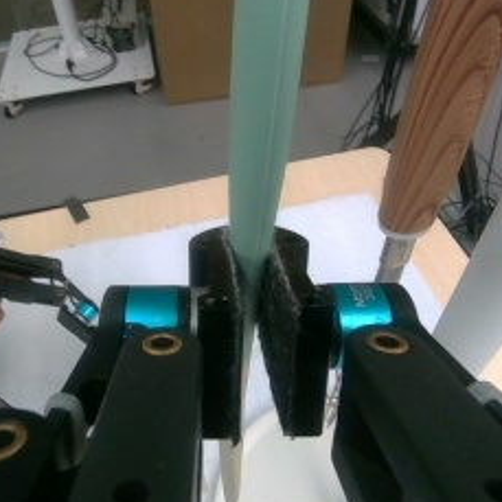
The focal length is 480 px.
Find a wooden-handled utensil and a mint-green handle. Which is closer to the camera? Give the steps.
Wooden-handled utensil: at (450, 108), depth: about 12.4 cm
Mint-green handle: at (266, 119), depth: about 7.9 cm
Comparison: 7.9 < 12.4
Closer to the camera: mint-green handle
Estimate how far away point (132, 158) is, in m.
1.716
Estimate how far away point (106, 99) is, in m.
1.996
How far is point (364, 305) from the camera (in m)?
0.082
